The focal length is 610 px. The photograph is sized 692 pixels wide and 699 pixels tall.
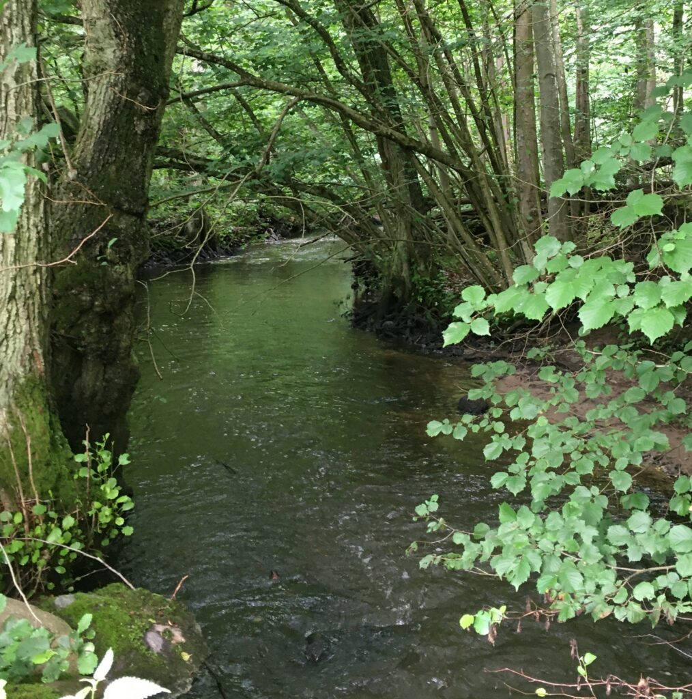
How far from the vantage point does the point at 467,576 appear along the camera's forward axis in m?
4.39

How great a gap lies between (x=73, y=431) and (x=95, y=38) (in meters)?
2.71

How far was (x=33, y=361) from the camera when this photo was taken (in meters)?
3.70

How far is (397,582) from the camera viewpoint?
438cm

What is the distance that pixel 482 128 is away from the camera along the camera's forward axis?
9141 mm

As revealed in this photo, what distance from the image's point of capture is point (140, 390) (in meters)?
8.90

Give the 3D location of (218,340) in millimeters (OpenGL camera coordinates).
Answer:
(-2394, 160, -11547)

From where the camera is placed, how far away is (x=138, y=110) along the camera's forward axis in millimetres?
4266

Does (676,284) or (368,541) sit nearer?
(676,284)

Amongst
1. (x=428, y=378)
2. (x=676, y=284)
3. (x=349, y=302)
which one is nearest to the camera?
(x=676, y=284)

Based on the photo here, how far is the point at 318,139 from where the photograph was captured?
30.7 feet

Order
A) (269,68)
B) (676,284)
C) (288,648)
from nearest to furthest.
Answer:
1. (676,284)
2. (288,648)
3. (269,68)

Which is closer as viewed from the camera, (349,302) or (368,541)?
(368,541)

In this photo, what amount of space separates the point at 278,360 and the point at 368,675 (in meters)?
7.19

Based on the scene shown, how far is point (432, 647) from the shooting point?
3.75 metres

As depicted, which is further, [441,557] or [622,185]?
[622,185]

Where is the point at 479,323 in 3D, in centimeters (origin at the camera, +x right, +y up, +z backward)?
(50, 10, -230)

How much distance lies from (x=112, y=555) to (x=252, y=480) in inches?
66.4

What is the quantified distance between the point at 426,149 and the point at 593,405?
3.76 meters

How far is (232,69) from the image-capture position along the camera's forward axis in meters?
6.62

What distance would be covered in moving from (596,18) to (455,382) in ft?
17.7

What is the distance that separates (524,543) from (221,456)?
4.64 meters

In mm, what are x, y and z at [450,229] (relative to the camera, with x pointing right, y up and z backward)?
(1720, 1966, -10078)
